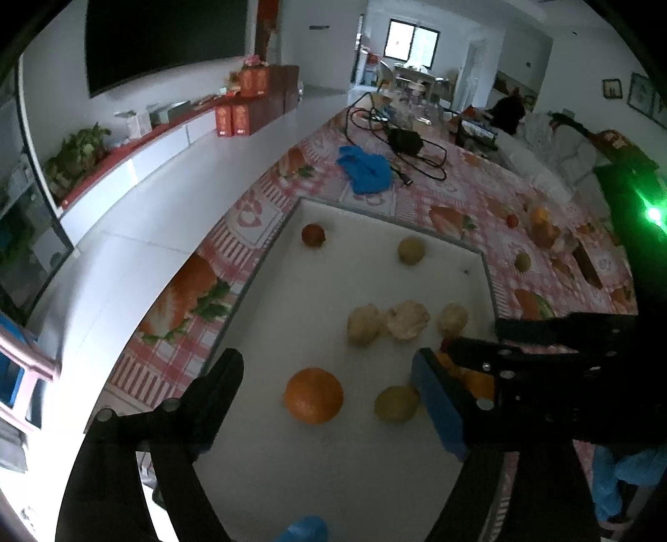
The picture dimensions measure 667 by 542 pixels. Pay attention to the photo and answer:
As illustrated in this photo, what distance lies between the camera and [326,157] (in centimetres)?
39.6

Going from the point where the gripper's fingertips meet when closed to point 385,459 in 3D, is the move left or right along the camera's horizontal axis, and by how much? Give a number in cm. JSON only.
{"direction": "right", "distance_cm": 3.9}

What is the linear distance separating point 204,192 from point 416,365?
4.664ft

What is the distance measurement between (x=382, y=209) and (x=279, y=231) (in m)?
0.158

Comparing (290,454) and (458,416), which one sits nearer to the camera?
(458,416)

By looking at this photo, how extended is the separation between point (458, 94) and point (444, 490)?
6139 millimetres

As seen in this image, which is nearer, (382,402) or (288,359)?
(382,402)

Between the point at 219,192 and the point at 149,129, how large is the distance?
74.4 centimetres

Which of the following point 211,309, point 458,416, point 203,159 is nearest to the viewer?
point 458,416

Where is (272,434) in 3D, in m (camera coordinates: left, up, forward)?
(0.036, -0.098, 0.145)

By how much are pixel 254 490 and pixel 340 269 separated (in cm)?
19.7

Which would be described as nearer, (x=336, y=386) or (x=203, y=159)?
(x=336, y=386)

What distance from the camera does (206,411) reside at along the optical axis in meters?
0.070

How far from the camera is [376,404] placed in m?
0.155

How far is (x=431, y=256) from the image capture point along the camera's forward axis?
263 millimetres

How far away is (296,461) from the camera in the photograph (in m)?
0.135

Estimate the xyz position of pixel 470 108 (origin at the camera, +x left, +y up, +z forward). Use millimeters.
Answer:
(-1418, 1739, 1793)

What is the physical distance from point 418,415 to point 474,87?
556.3 cm

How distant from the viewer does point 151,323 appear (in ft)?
0.497

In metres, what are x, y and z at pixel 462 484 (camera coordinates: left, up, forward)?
(-0.035, -0.051, 0.044)

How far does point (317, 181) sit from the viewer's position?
343 millimetres

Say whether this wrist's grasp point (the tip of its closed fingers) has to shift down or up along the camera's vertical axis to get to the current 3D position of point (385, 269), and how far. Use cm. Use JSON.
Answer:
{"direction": "up", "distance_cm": 4.9}

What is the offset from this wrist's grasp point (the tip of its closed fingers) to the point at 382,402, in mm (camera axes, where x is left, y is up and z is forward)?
(-36, -42, 22)

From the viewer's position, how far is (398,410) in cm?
14.6

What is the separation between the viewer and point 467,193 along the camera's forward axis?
400mm

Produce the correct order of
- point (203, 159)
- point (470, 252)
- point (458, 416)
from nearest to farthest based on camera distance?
point (458, 416), point (470, 252), point (203, 159)

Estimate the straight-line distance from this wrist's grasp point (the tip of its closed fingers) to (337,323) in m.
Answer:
0.075
